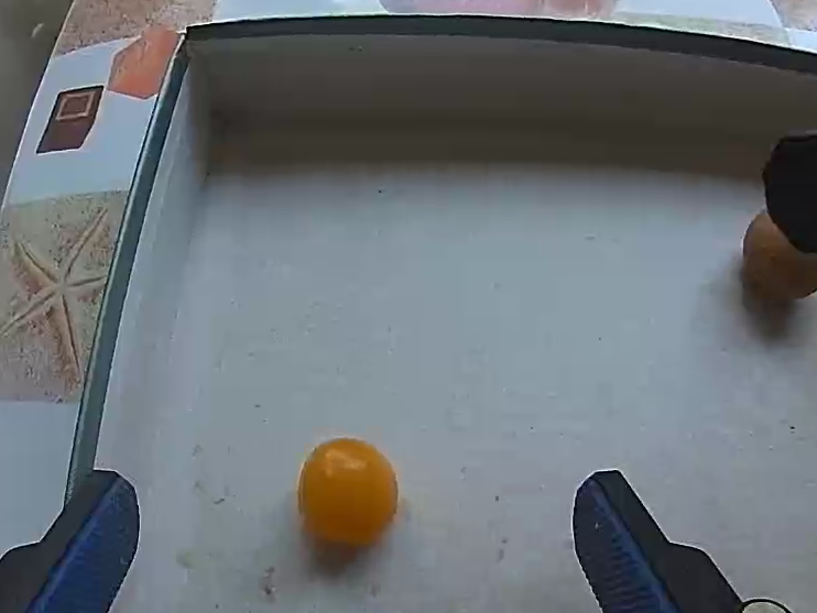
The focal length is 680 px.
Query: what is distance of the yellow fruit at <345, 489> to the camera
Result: 0.13 metres
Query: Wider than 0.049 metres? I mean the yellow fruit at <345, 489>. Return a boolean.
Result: False
